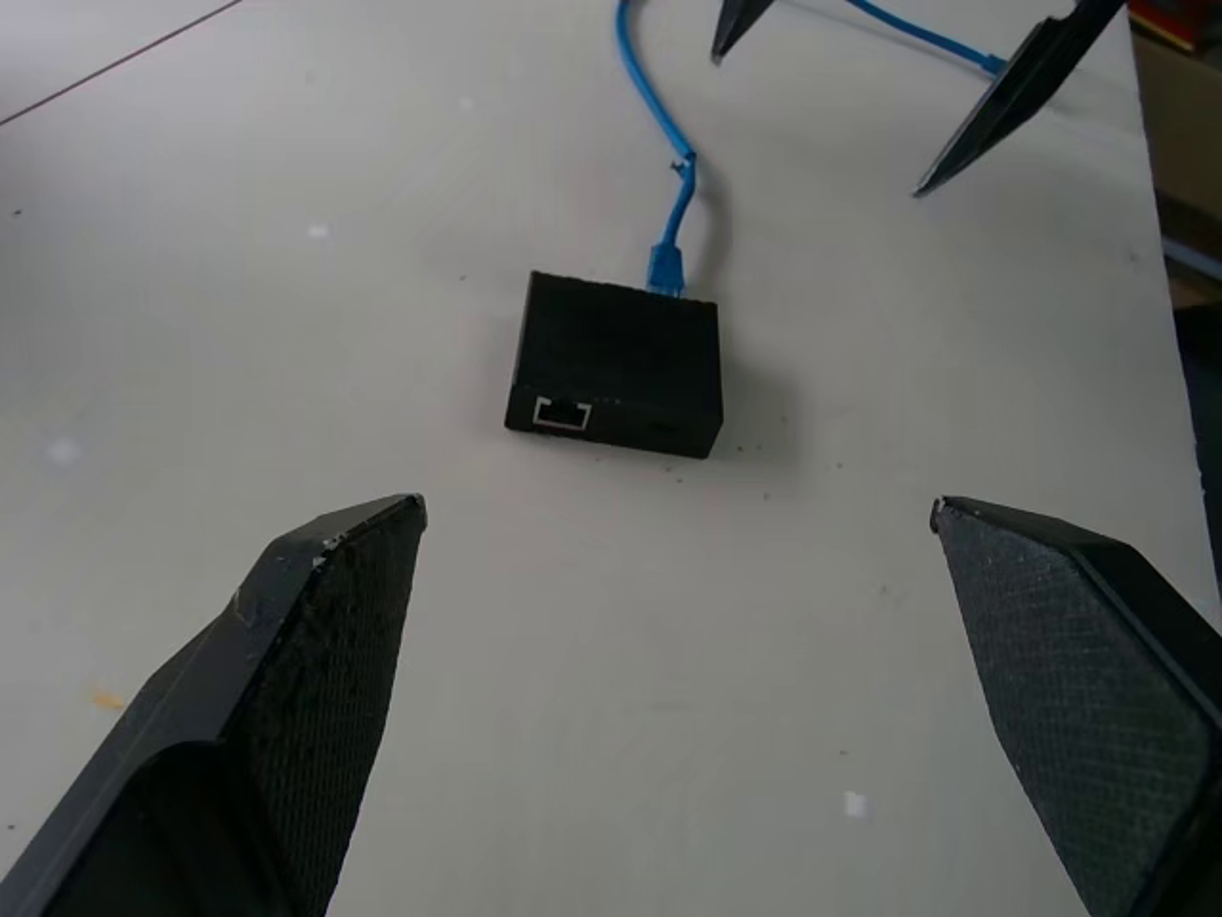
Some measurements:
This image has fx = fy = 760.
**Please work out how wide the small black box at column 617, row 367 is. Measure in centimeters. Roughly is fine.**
6 cm

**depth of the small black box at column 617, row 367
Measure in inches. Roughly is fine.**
8 in

